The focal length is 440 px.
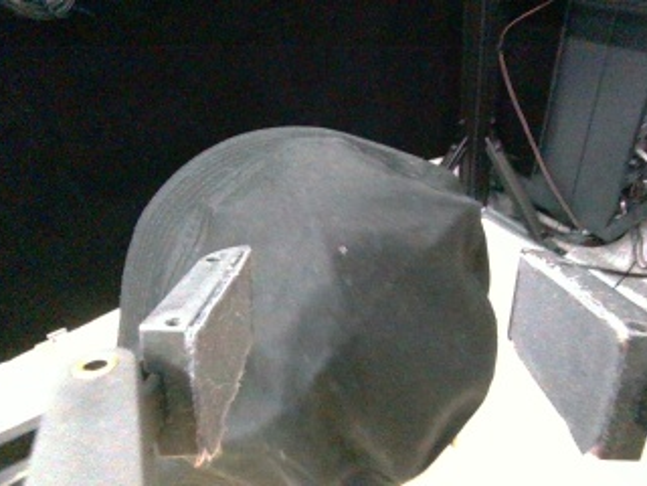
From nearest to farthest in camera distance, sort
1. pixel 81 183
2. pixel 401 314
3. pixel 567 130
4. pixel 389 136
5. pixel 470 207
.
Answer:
pixel 401 314 → pixel 470 207 → pixel 81 183 → pixel 567 130 → pixel 389 136

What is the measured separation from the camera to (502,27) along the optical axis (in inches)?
45.47

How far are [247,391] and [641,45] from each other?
47.07 inches

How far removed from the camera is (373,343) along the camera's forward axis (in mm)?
167

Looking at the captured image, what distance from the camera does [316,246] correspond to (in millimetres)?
169

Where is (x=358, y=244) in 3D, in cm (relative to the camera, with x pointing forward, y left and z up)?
(17.1, -1.4, 0.0)

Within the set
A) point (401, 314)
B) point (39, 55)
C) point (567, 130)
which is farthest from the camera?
point (567, 130)

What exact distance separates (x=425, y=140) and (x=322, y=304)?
55.47 inches

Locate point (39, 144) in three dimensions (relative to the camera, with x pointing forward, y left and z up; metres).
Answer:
(0.935, 0.593, 0.205)

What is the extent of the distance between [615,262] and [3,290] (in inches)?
63.92

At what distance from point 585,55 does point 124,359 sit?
1294mm

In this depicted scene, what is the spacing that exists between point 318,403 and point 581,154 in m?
1.285

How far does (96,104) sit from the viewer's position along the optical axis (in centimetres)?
95.1

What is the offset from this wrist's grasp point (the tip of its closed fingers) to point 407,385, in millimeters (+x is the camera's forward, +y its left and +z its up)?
(64, -21, -51)

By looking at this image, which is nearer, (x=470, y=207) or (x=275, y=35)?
(x=470, y=207)

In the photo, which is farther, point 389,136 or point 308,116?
point 389,136

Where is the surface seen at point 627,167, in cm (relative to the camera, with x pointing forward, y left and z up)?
(113.9, -81.4, 20.3)

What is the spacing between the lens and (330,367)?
6.21 inches

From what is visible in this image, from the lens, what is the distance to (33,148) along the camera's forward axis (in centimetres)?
93.4

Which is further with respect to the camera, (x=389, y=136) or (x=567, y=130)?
(x=389, y=136)

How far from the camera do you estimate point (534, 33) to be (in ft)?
3.695

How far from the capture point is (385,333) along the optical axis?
169 millimetres

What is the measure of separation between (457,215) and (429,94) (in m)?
1.308

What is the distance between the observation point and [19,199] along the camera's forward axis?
967 mm

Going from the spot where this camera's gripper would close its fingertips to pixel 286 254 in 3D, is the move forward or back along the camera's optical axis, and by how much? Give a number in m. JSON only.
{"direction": "forward", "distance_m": 0.059}

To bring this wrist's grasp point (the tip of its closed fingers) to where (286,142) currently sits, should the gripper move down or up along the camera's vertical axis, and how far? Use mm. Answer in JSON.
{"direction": "up", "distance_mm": 53}

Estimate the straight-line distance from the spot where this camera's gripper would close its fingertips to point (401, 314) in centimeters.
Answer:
6.8
